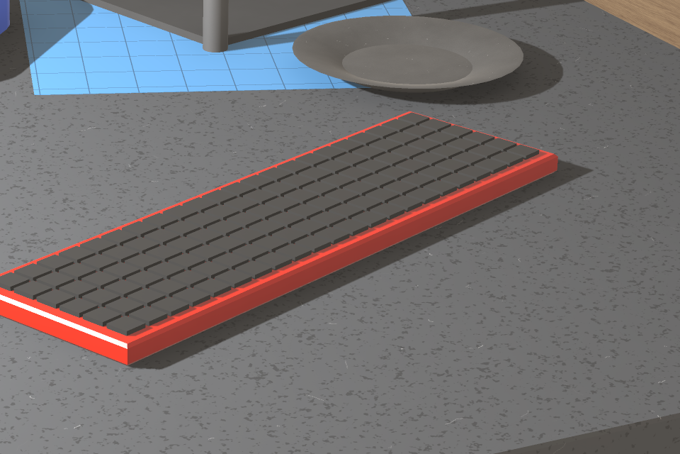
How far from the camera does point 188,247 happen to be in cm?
167.7

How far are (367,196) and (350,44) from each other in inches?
13.59

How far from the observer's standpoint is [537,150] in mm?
1860

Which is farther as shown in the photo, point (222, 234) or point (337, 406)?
point (222, 234)

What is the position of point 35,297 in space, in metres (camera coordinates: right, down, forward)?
(-0.181, 0.042, 1.604)

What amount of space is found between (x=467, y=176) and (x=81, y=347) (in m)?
0.347

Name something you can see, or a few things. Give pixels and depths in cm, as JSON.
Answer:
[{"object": "plate", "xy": [407, 52], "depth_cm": 208.9}]

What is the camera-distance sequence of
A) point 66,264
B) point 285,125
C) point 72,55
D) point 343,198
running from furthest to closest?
point 72,55, point 285,125, point 343,198, point 66,264

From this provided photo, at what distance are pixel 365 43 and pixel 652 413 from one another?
65.2 cm

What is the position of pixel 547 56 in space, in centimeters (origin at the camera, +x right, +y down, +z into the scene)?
(16.2, -13.3, 210.5)

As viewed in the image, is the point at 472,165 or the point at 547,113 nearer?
the point at 472,165

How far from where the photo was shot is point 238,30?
6.956ft

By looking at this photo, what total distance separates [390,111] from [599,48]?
0.765 feet

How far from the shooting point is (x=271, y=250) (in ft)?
5.512

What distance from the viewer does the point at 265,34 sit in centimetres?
213.2

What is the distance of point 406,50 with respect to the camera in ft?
6.869

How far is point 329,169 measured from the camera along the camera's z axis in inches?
71.33

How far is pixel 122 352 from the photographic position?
5.087 ft
